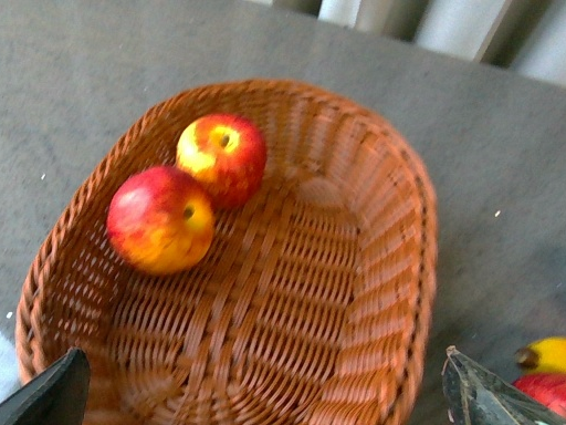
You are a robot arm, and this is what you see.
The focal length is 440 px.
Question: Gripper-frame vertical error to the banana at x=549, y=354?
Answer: 11.8 cm down

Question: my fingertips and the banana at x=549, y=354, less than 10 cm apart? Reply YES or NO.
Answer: NO

